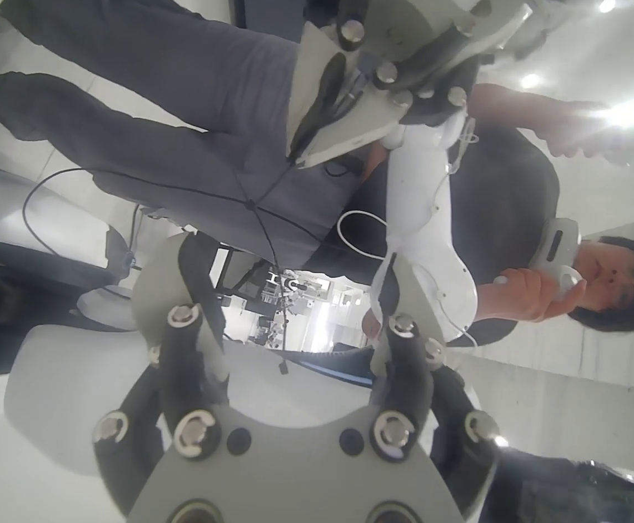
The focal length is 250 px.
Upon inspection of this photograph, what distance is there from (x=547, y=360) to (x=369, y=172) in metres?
3.43

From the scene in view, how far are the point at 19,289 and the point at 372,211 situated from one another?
0.81m

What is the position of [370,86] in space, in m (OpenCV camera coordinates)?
(0.022, -0.076, 0.107)

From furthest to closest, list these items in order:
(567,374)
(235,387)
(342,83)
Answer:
(567,374) > (235,387) > (342,83)

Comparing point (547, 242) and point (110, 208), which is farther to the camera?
point (110, 208)

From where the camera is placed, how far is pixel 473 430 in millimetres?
74

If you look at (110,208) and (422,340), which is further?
(110,208)

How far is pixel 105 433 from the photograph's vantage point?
62 millimetres

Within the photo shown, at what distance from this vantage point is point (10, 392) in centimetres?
25.3

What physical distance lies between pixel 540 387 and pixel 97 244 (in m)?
3.79

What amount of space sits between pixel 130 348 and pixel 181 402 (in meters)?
0.32

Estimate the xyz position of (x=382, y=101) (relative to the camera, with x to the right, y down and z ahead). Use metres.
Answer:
(0.028, -0.070, 0.110)

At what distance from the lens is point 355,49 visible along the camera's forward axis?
10.3 cm

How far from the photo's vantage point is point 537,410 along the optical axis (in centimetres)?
263.5

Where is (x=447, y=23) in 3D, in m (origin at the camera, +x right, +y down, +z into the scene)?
(0.051, -0.094, 0.101)

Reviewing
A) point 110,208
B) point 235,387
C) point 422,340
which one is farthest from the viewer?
point 110,208

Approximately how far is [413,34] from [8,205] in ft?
2.54

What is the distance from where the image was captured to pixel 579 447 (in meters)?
2.36

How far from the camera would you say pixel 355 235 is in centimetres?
44.1

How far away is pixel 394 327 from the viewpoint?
9.0 centimetres

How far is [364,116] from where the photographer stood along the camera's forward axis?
110 mm

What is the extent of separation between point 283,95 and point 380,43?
1.227 feet

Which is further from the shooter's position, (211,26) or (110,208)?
(110,208)
